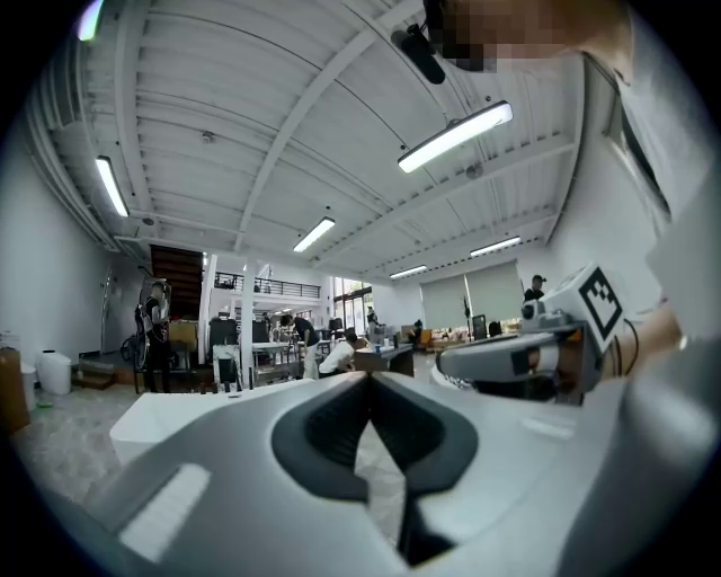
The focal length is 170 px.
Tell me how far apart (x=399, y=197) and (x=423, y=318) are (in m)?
3.917

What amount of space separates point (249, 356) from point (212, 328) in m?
0.945

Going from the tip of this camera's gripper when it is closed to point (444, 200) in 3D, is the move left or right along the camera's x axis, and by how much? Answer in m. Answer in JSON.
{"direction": "right", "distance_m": 1.241}

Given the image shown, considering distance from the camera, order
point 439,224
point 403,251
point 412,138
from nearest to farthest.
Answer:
point 412,138
point 439,224
point 403,251

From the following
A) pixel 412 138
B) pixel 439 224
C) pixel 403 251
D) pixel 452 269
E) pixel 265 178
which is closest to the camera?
pixel 412 138

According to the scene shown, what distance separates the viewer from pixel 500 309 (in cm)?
429.4

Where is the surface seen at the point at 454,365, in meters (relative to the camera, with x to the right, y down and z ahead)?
(0.095, 0.085, 0.162)

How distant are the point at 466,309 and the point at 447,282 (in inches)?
40.83

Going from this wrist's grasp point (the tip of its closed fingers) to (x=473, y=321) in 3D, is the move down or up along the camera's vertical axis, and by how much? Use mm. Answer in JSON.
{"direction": "down", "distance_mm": 983}

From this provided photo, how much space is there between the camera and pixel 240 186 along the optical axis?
1743 mm

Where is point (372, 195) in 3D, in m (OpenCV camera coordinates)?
(0.092, -1.321, 2.280)

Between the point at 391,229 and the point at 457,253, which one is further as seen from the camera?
the point at 457,253

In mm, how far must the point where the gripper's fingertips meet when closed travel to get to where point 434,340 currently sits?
5812

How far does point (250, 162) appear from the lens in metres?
1.459

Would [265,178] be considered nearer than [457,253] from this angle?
Yes

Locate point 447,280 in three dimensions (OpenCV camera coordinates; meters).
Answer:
(2.624, -0.223, 5.153)

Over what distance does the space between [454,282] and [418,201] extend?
360.5cm

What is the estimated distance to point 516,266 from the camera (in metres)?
4.018

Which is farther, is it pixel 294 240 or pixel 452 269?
pixel 452 269

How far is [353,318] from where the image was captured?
5.432 meters

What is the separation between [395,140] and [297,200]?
5.048ft

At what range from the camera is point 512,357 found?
11.6 cm

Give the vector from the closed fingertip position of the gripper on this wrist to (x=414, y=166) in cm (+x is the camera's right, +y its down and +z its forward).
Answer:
(47.2, -126.4, 135.2)

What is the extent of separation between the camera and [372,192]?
2.215 m

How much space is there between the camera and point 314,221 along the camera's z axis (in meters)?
2.778

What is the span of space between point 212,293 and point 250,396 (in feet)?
13.530

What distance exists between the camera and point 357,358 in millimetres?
2129
